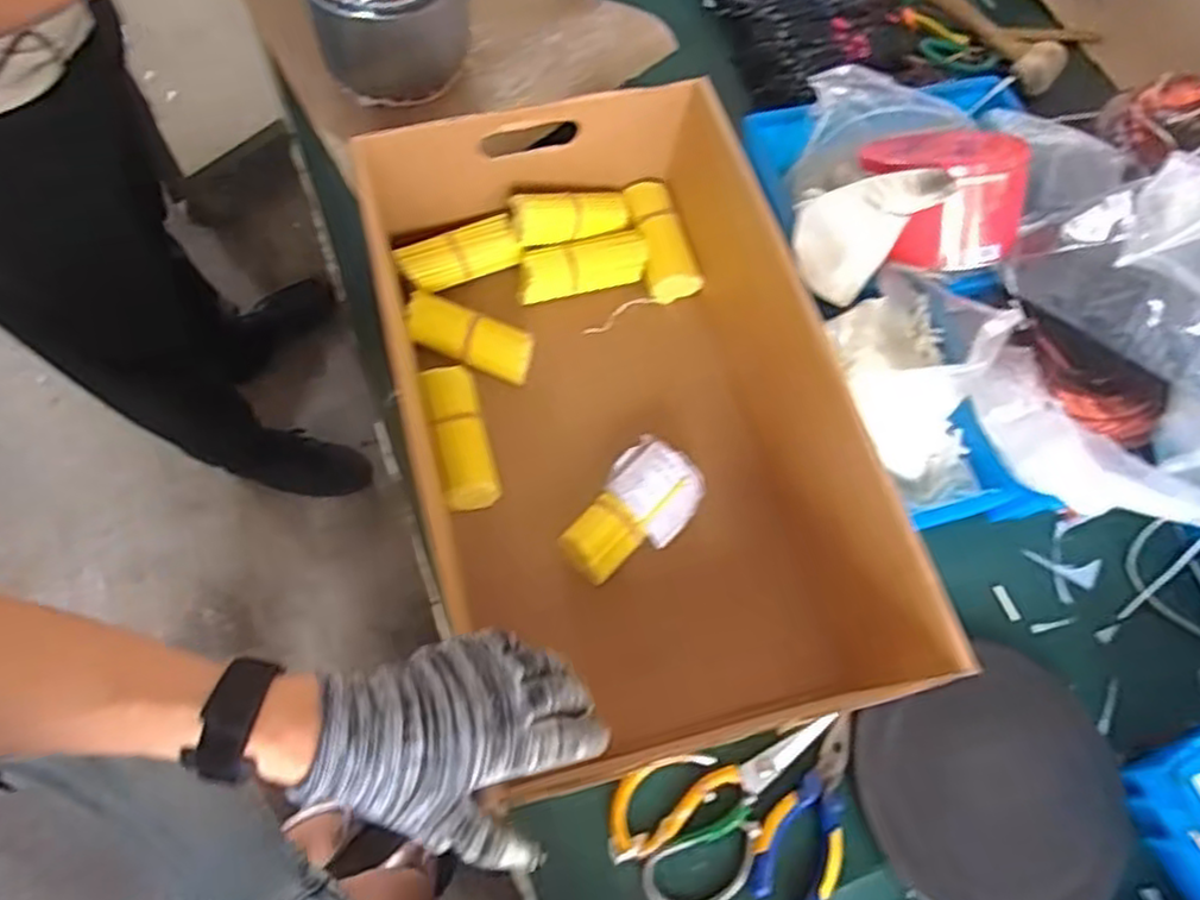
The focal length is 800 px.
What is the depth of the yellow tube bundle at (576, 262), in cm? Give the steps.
Opposite edges: (520, 282), (648, 254)
Actual size ~ 12.4 cm
Apparent size = sqrt((648 - 520)**2 + (282 - 254)**2) = 131 px
Distance from the camera = focal length * actual size / apparent size = 800 * 12.4 / 131 = 75.7 cm
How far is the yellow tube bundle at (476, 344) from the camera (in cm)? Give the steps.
Opposite edges: (404, 312), (530, 363)
Actual size ~ 12.4 cm
Apparent size = sqrt((530 - 404)**2 + (363 - 312)**2) = 136 px
Distance from the camera = focal length * actual size / apparent size = 800 * 12.4 / 136 = 72.9 cm
